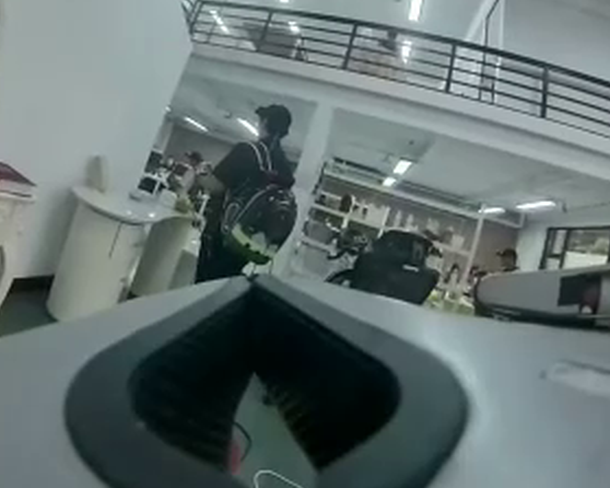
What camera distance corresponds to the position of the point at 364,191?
14.391 feet

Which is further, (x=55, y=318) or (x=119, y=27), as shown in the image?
(x=55, y=318)

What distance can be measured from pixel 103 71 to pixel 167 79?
678 millimetres

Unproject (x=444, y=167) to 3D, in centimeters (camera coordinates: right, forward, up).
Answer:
(219.0, 502.2, 107.4)

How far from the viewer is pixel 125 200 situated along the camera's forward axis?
1.863m

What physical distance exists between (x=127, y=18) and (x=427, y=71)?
11.839 ft

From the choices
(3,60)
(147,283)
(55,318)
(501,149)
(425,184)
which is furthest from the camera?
(425,184)

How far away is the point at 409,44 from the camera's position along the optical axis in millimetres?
3703

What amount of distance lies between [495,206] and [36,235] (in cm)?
618.3

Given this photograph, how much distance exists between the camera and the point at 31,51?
100.6 cm

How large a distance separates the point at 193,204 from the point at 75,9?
62.79 inches

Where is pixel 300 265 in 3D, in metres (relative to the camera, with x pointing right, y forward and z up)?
(-0.051, 4.224, -0.268)

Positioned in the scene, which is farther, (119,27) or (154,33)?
(154,33)

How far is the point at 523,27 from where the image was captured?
3.803 meters

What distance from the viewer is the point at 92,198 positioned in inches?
62.64

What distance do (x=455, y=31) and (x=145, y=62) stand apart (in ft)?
18.181

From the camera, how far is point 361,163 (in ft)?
17.210

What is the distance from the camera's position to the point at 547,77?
349.9cm

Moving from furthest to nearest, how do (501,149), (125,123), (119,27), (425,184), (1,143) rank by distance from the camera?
(425,184), (501,149), (125,123), (119,27), (1,143)

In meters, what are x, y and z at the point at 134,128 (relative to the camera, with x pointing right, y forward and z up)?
(-1.185, 2.002, 0.755)

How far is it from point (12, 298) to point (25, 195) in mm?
940

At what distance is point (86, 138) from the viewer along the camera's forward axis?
1.621 meters

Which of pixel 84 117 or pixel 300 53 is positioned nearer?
pixel 84 117
